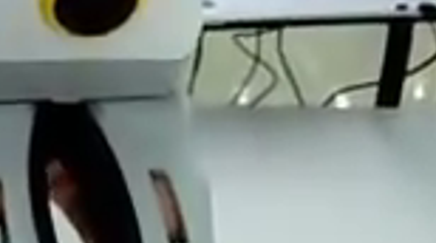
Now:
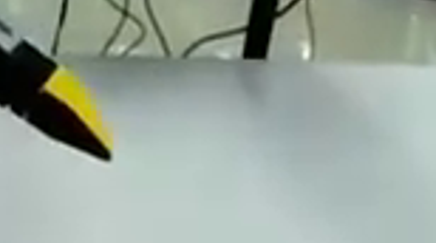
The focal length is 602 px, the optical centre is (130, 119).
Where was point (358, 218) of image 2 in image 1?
out of view
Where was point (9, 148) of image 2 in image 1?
hidden
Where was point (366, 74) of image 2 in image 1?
out of view
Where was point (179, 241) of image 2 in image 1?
out of view
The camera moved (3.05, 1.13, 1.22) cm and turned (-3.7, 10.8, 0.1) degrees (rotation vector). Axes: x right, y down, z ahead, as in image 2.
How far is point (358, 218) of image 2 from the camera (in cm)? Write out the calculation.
Match in image 1: out of view, so can't triangulate
Estimated depth ≈ 41.4 cm
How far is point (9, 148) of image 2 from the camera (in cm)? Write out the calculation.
Match in image 1: hidden, so can't triangulate
Estimated depth ≈ 45.4 cm
